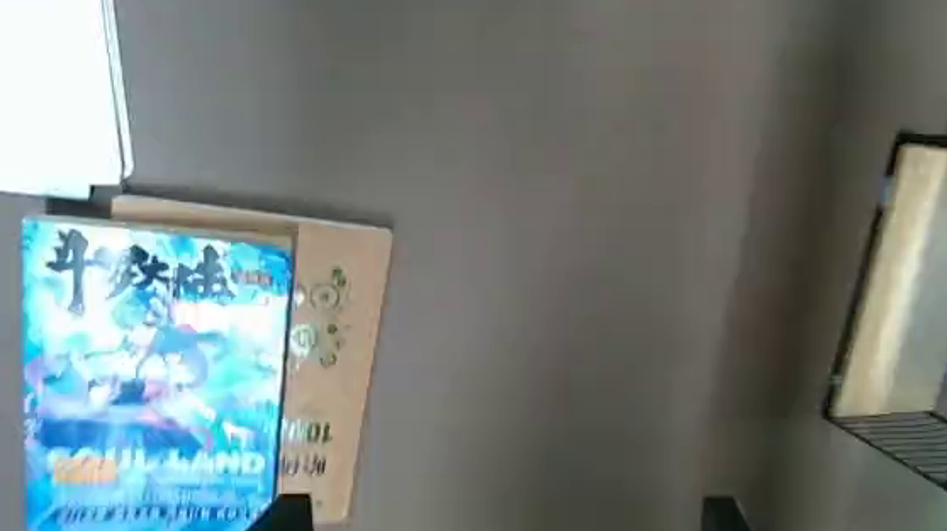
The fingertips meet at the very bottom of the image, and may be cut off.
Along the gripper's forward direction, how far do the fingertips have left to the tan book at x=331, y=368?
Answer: The remaining forward travel before the fingers are even with the tan book at x=331, y=368 is 12.4 inches.
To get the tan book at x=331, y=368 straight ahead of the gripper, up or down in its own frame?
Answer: To aim directly at the tan book at x=331, y=368, the end effector must shift, in its own frame, down.
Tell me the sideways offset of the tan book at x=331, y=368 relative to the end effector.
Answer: The left/right displacement of the tan book at x=331, y=368 relative to the tool tip is 6.0 inches left.
